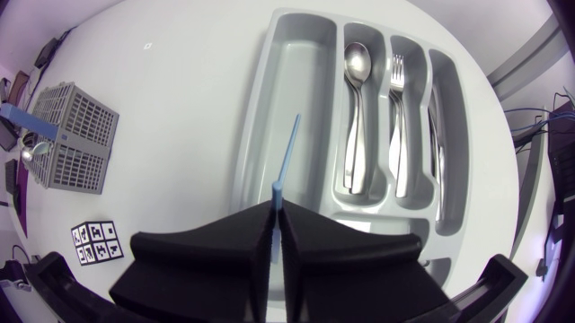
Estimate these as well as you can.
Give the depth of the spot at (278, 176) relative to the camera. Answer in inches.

9.1 inches

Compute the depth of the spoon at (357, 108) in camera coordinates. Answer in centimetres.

24.2 centimetres

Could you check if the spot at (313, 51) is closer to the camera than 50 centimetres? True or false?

true

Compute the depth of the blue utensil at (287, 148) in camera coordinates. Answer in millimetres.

239 millimetres

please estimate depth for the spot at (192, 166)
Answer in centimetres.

24.2 centimetres

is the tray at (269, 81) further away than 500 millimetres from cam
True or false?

false

